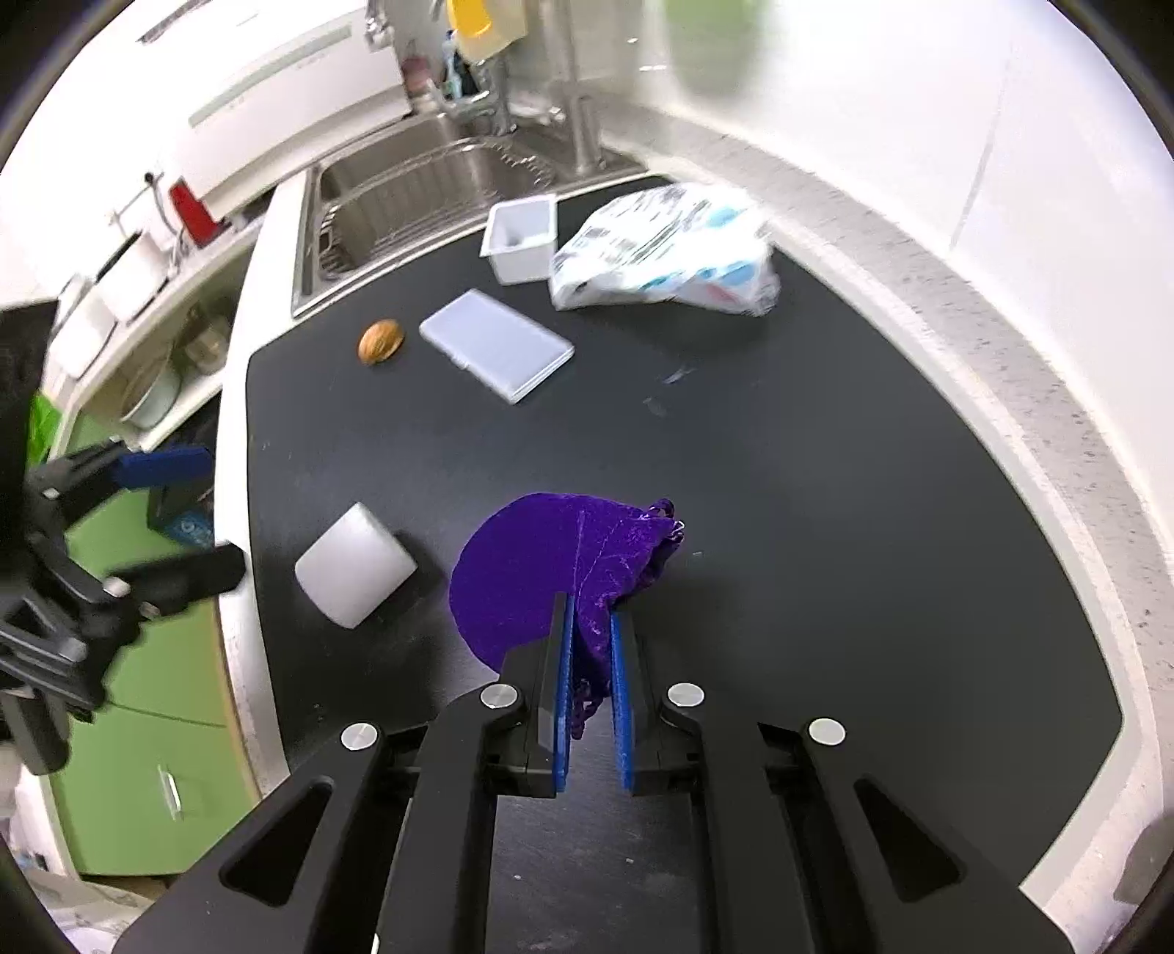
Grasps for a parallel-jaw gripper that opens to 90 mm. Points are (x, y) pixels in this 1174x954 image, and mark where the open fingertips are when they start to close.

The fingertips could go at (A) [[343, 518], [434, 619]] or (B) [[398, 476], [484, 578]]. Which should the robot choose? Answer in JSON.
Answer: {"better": "A", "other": "misses"}

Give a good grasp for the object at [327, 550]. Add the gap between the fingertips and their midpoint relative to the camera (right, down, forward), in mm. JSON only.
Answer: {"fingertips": [[335, 630], [413, 528]], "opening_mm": 67, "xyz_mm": [-107, 41, 202]}

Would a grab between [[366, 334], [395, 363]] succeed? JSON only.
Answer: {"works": true}

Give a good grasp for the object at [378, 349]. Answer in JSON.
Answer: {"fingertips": [[339, 371], [423, 318]]}

